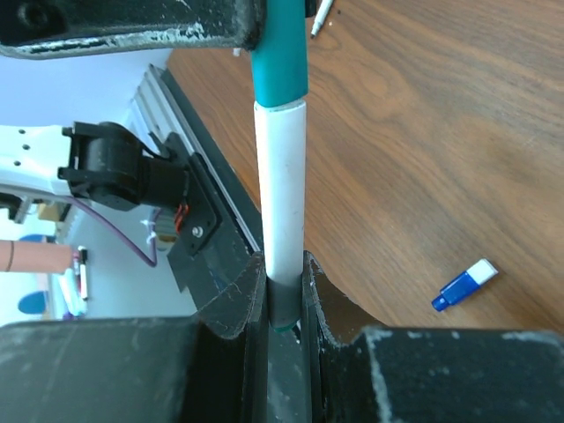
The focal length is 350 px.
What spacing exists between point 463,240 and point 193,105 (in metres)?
0.423

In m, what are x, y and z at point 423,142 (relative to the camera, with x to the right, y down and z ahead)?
(0.105, -0.058, 0.270)

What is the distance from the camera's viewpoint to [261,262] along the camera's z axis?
0.413 feet

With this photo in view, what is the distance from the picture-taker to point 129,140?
15.23 inches

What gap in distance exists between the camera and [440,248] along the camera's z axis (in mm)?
250

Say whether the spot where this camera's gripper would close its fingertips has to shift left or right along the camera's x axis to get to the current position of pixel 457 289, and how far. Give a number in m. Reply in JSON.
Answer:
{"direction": "right", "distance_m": 0.113}

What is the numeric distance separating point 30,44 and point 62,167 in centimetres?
31.8

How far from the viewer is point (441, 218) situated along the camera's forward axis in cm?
25.3

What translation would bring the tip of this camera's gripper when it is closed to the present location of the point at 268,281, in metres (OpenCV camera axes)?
(-0.005, 0.003, -0.036)

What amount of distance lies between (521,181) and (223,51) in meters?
0.414

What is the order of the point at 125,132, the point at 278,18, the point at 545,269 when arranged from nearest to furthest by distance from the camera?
1. the point at 278,18
2. the point at 545,269
3. the point at 125,132

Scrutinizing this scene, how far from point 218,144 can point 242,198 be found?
0.097 metres

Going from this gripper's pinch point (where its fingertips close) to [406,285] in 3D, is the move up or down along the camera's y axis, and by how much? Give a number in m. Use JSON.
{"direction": "down", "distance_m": 0.034}

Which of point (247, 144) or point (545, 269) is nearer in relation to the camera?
point (545, 269)

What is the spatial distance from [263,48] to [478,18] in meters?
0.262

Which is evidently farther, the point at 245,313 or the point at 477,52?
the point at 477,52

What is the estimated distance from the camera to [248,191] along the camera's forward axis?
403 millimetres

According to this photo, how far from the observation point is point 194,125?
0.507 meters

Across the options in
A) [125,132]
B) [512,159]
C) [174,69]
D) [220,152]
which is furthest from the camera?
[174,69]

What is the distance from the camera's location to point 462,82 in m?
0.257

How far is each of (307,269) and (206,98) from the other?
43.9cm

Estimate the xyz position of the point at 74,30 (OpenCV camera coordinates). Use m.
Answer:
(-0.047, -0.041, 0.075)

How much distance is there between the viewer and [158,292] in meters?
0.488

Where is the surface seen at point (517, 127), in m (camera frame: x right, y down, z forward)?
(0.152, -0.060, 0.228)

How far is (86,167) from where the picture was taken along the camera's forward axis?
14.11 inches

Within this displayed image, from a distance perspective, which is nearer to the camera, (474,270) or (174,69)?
(474,270)

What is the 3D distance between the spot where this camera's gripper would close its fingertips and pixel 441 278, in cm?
14.9
